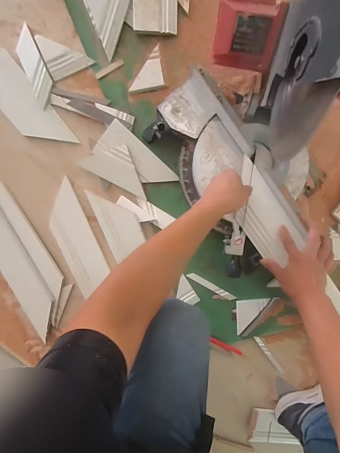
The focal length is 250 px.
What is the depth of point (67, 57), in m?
0.578
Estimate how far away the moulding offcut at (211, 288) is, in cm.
67.8
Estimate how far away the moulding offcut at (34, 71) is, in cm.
58.0
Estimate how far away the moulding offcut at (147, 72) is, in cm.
59.3
